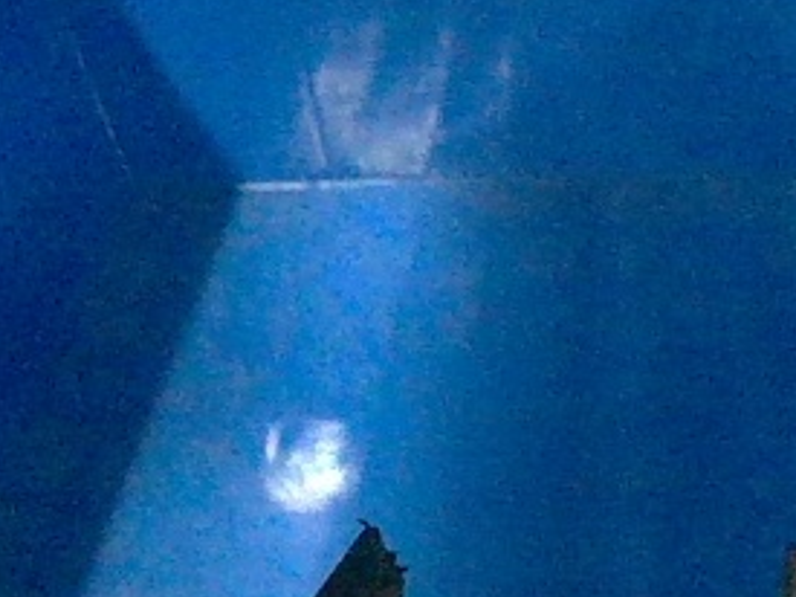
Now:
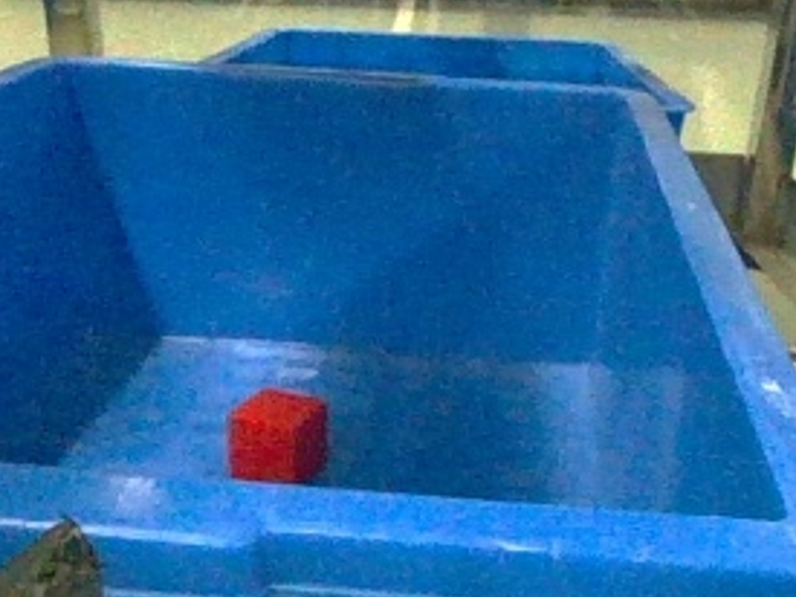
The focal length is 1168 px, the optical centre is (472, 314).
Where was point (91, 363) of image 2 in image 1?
[148, 252]
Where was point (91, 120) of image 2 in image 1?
out of view
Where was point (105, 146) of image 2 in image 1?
out of view
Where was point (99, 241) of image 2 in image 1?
[120, 58]
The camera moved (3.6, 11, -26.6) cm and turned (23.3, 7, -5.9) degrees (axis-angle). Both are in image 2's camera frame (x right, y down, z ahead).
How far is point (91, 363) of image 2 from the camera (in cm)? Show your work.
Same point in image 1: (148, 252)
Lens distortion: small
Without the rotation = (148, 252) rotated by (-23.3, -7, 5.9) degrees = (-55, 707)
Shift in y = 707 - 363 = 344 px
Pixels from centre = 707 - 314 = 393 px
Depth = (focal length × move down - pixels from centre × move ahead) / shift = (1168 × 11 - 393 × (-26.6)) / 344 = (12848 - (-10453.8)) / 344 = 23301.8 / 344 = 67.7 cm
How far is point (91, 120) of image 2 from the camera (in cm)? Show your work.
Same point in image 1: out of view, so can't triangulate
Estimated depth ≈ 67.7 cm
